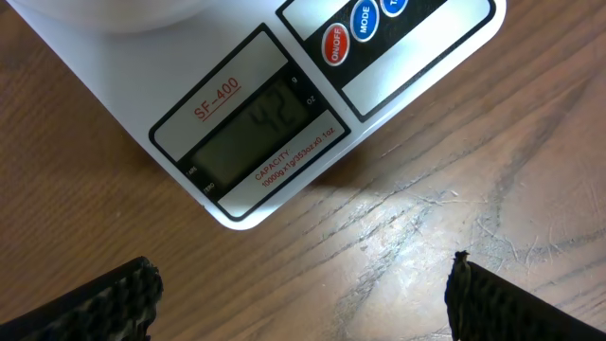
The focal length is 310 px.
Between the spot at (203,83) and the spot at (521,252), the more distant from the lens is the spot at (521,252).
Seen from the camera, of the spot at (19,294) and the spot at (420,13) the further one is the spot at (19,294).
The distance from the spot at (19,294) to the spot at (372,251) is 20.1 cm.
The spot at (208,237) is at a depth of 16.2 cm.
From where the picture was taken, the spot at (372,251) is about 15.9 cm away.
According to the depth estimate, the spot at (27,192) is 16.1 cm from the camera.
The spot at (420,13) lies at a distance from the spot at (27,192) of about 20.9 cm.
